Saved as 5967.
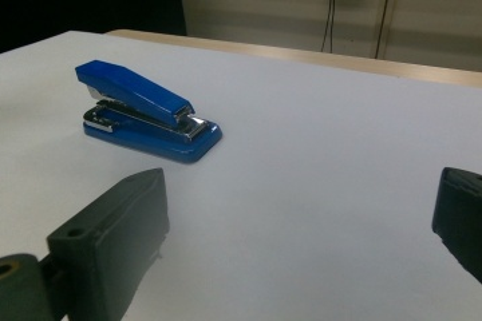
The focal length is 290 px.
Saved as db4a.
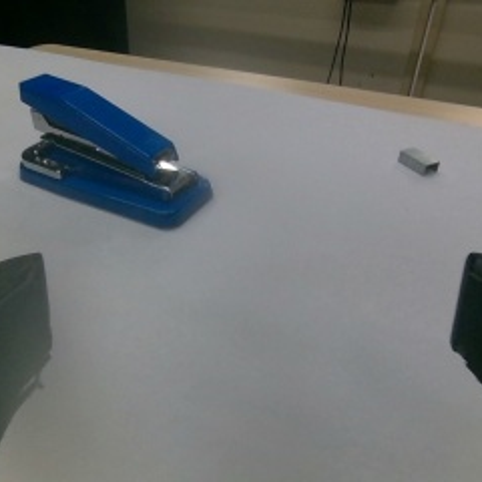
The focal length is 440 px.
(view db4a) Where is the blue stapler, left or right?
Left
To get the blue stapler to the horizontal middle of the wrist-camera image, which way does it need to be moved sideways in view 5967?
Right
